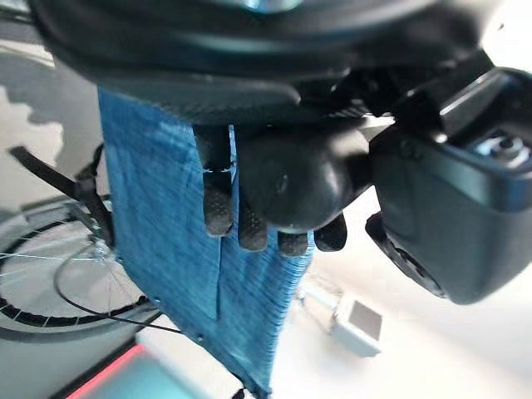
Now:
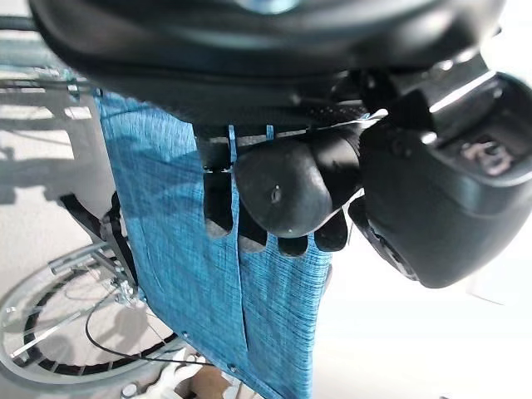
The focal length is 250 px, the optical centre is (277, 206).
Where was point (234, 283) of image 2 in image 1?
[213, 259]
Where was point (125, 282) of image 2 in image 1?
[102, 240]
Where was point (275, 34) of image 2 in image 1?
on the gripper
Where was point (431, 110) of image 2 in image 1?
moved
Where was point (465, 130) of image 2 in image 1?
on the gripper
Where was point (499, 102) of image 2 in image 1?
on the gripper
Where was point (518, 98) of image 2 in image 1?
on the gripper
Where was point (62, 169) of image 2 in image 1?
[40, 109]
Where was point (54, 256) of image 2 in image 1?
[26, 202]
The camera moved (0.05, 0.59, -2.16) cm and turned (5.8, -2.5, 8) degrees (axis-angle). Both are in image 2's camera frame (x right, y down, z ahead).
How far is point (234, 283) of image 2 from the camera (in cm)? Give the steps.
Same point in image 1: (213, 259)
Lens distortion: small
Corrected for the turn = (213, 259) rotated by (-5.8, 2.5, -8) degrees = (233, 293)
Disparity in y = 293 - 283 = 10 px
Pixels from centre = 293 - 206 = 87 px
Depth = (focal length * move down - pixels from centre * move ahead) / disparity = (250 * 0.59 - 87 * (-2.16)) / 10 = (147.5 - (-187.92)) / 10 = 335.42 / 10 = 33.5 cm
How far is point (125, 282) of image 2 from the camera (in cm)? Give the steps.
Same point in image 1: (102, 240)
Lens distortion: small
Corrected for the turn = (102, 240) rotated by (-5.8, 2.5, -8) degrees = (122, 288)
Disparity in y = 288 - 282 = 6 px, too small to triangulate
Depth: about 67.5 cm
